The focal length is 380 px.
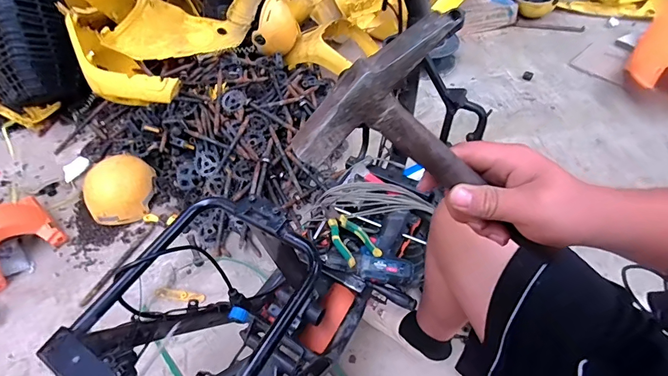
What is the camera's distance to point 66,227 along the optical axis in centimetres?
131.8

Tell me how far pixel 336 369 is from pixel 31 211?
112.2 cm

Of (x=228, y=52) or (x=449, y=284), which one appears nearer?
(x=449, y=284)

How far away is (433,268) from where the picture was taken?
686mm

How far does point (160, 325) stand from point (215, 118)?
939 millimetres

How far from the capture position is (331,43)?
76.87 inches

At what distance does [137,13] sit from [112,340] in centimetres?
157.3

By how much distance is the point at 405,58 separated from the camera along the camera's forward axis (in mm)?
220

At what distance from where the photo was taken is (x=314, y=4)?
2089 millimetres

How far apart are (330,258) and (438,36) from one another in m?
0.648

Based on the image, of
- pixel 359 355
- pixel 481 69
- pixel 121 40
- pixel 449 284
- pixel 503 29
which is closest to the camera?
pixel 449 284

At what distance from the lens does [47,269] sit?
122.3 centimetres

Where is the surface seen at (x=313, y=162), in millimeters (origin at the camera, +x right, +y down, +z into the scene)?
(-14, -17, 258)

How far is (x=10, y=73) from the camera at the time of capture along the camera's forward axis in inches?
58.63

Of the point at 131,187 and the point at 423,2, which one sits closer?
the point at 423,2

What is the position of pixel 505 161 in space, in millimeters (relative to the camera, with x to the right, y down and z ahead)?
(128, -20, 285)

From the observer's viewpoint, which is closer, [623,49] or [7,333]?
[7,333]

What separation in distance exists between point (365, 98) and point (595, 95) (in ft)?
6.728

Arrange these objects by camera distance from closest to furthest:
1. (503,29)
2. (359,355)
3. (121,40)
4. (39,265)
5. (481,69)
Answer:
(359,355) → (39,265) → (121,40) → (481,69) → (503,29)

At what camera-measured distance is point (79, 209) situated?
137.3 cm

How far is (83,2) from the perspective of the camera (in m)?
1.471

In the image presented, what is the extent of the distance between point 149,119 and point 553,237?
57.99 inches

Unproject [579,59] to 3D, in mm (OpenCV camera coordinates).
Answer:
(1287, -672, 2004)
